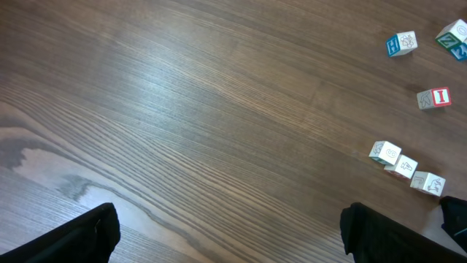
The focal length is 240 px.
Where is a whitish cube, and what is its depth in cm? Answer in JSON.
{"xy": [403, 169], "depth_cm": 38.3}
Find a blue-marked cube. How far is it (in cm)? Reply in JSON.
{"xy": [401, 44], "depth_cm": 40.0}
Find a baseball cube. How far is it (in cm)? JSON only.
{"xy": [428, 183], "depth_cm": 37.7}
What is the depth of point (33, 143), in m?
0.407
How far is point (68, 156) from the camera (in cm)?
40.6
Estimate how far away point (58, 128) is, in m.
0.410
